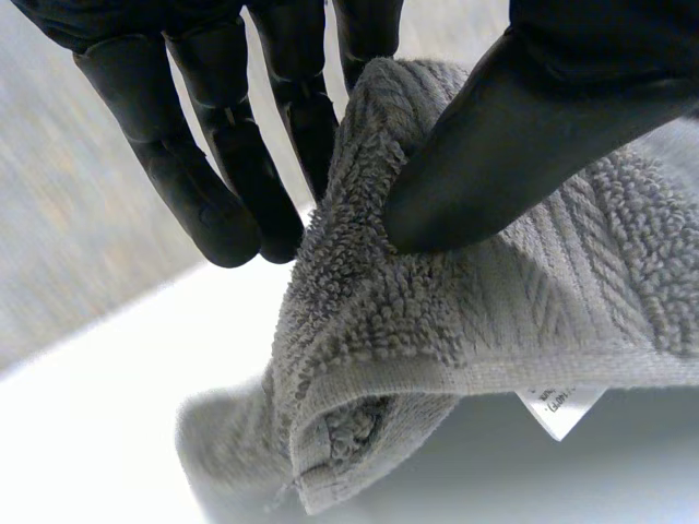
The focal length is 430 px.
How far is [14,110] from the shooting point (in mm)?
449

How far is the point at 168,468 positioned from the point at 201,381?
0.08 metres

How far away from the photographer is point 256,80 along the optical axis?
56.8cm

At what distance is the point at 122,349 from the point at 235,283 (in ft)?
0.45

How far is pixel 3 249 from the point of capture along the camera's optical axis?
1.564 feet

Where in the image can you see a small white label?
(560, 406)

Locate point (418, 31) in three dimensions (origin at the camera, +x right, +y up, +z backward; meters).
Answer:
(0.109, 0.376, -0.681)

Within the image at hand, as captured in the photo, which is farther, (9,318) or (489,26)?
(489,26)

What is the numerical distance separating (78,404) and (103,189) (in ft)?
0.84

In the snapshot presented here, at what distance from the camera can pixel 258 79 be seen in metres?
0.57

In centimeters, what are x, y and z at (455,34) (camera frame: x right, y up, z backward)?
(17.8, 39.2, -72.1)

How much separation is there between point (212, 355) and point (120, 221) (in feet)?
0.84

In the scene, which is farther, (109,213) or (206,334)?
(109,213)

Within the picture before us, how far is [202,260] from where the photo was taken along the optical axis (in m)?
0.60

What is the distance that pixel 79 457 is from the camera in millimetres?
323

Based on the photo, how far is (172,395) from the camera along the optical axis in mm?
352

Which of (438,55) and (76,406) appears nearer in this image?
(76,406)

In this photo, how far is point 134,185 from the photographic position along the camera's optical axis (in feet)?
1.73
